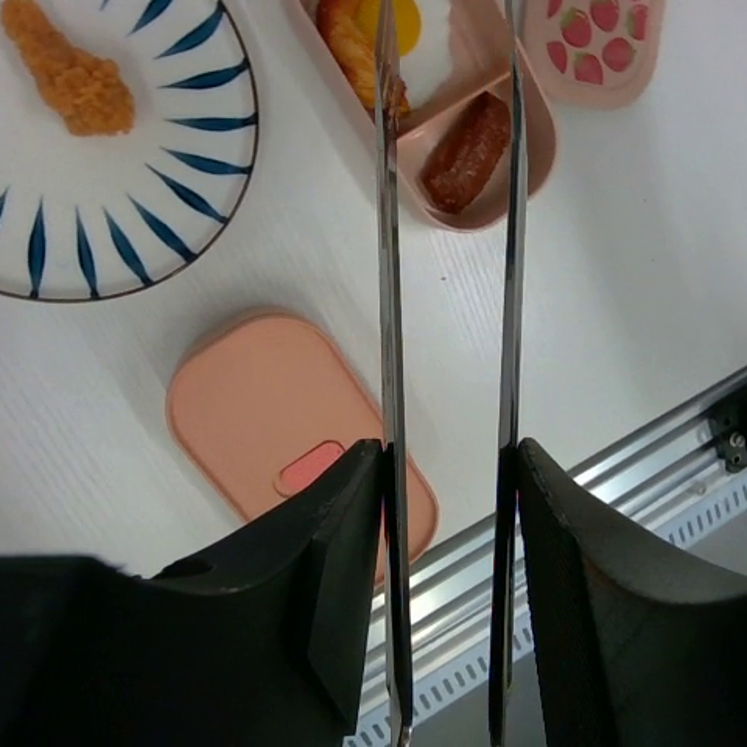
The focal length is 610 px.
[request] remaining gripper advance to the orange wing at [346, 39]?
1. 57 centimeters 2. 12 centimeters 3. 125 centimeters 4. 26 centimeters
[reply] 4
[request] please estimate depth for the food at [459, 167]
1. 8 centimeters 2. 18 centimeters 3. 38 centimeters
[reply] 3
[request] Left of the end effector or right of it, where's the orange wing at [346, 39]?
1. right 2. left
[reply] 2
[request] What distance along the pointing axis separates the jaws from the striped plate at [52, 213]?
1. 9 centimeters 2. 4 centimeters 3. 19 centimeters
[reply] 3
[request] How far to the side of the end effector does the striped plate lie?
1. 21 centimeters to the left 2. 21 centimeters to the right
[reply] 1
